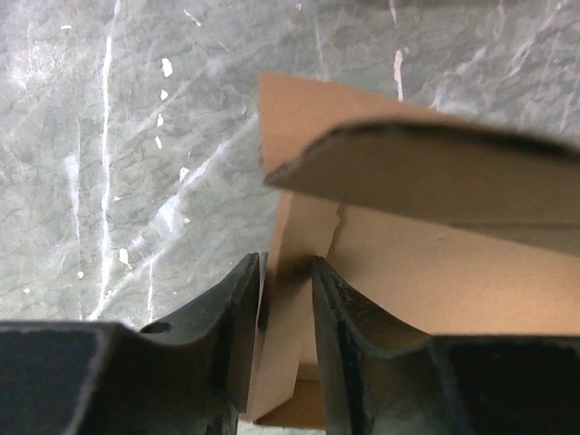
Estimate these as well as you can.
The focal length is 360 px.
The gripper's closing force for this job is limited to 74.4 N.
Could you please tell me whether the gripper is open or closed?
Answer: Partly open, around a cardboard edge
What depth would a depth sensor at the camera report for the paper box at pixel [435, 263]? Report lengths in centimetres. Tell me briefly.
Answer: The paper box at pixel [435, 263] sits 17.3 centimetres from the camera.
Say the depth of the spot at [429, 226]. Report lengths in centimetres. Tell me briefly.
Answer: The camera is separated from the spot at [429, 226] by 16.7 centimetres.
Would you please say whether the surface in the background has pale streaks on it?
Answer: Yes
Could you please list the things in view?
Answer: Open cardboard box, dark gripper fingers, grey marbled surface
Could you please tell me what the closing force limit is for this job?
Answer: The closing force limit is 74.4 N.
